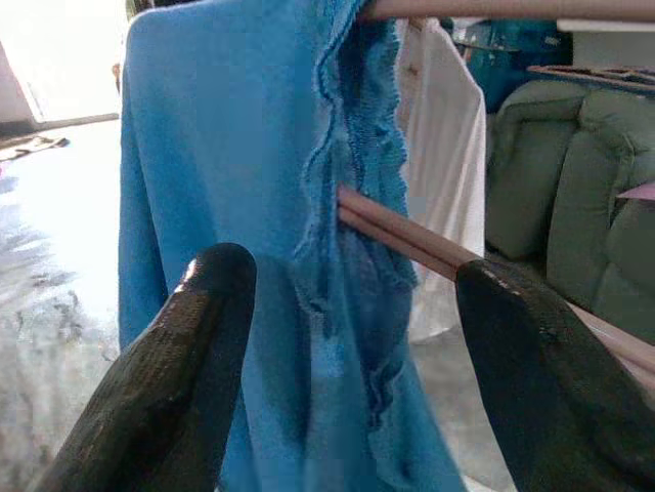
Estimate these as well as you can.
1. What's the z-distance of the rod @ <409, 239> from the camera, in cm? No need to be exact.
Roughly 10 centimeters.
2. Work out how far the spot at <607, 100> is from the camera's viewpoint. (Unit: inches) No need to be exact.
It's 36 inches away.
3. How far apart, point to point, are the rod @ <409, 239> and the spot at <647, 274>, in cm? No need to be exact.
approx 100 centimeters
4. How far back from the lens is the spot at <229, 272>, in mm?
The depth is 86 millimeters.
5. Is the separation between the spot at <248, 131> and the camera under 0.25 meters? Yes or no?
Yes.
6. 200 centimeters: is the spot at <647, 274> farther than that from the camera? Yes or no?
No.
